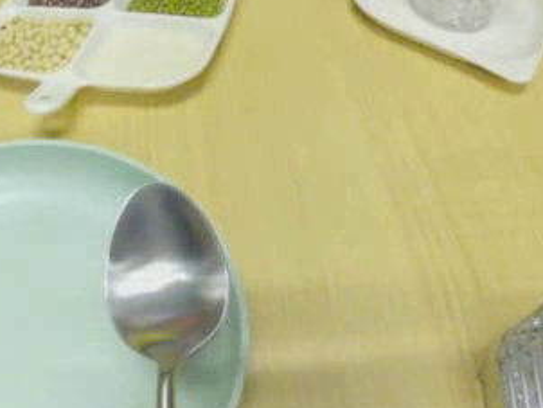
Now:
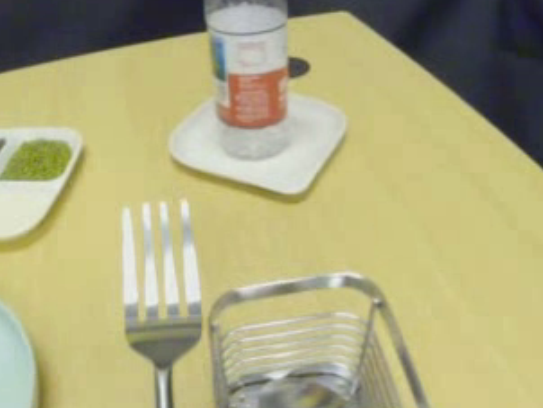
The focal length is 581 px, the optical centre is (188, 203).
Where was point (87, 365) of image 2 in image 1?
[294, 275]
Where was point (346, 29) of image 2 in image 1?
out of view
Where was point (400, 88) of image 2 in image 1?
out of view
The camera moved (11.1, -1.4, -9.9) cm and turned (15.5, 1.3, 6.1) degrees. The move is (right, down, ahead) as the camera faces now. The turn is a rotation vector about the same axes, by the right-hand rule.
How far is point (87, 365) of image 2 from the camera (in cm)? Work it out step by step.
Same point in image 1: (294, 275)
Lens distortion: too large to triangulate
Depth ≈ 33.8 cm
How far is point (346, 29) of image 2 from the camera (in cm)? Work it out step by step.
Same point in image 1: out of view, so can't triangulate
Depth ≈ 72.2 cm
